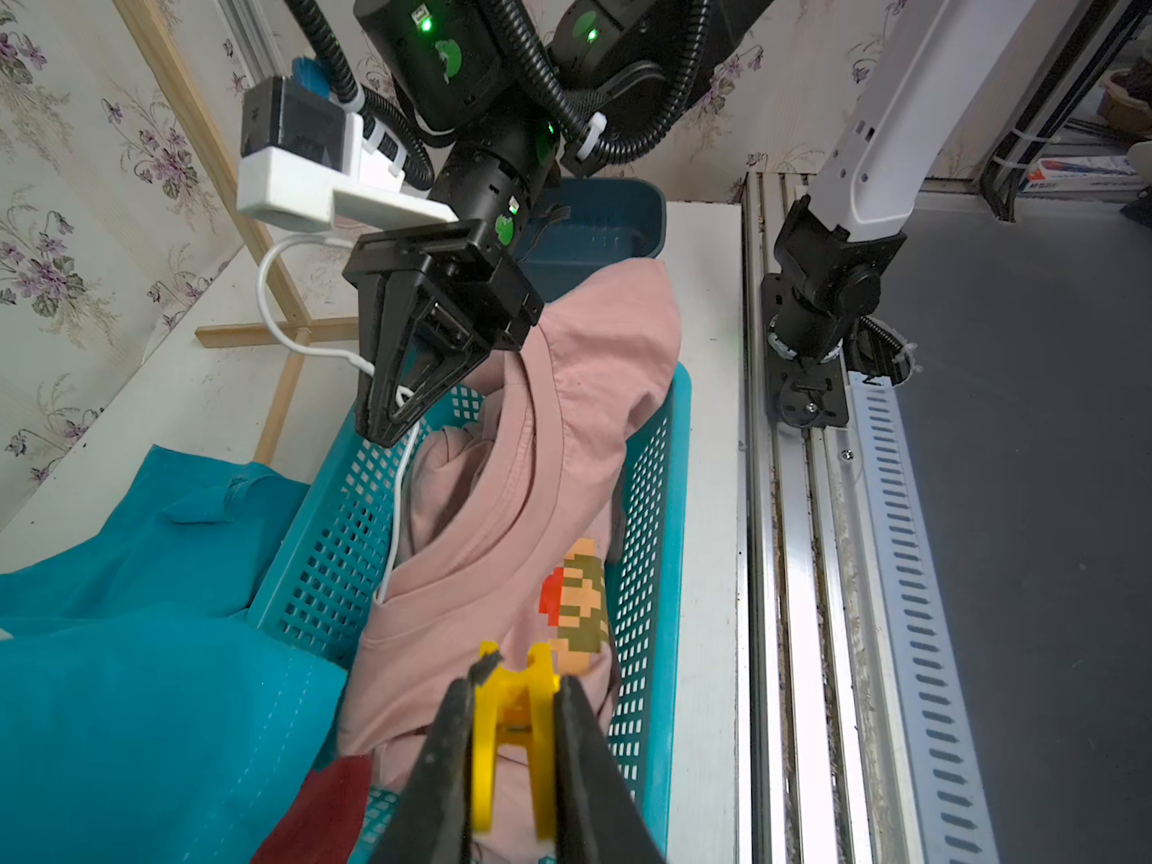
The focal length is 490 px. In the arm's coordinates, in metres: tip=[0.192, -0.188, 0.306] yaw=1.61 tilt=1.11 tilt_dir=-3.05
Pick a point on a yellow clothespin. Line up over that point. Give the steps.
Yellow clothespin: pixel (513, 700)
Spot straight below the gripper: (517, 700)
Offset right in the picture ~ -0.001 m
Offset up in the picture ~ 0.000 m
Picture right, in the arm's axes = (cos(yaw), sin(yaw)) = (cos(1.61), sin(1.61)) = (-0.039, 0.999)
Picture up, in the arm's axes = (-sin(yaw), cos(yaw)) = (-0.999, -0.039)
Move = offset right * picture right + offset up * picture up = -0.001 * (-0.039, 0.999) + 0.000 * (-0.999, -0.039) = (0.000, -0.001) m
New position = tip + move = (0.192, -0.188) + (0.000, -0.001) = (0.192, -0.189) m
Distance to move = sqrt(0.000**2 + (-0.001)**2) = 0.001 m
Lined up before moving (within 0.02 m)? 0.001 < 0.02, so yes
